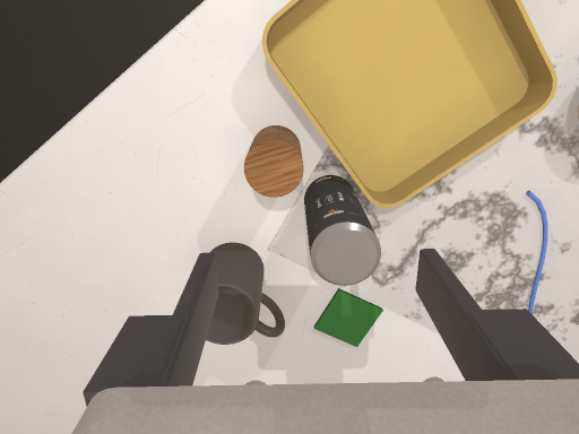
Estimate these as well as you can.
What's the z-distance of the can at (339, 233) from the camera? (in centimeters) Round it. 29 cm
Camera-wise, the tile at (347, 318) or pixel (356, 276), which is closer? pixel (356, 276)
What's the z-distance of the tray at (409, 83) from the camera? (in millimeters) 381 mm
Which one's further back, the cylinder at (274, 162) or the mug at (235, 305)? the mug
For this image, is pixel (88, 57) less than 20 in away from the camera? no
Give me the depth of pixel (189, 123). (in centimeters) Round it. 40 cm
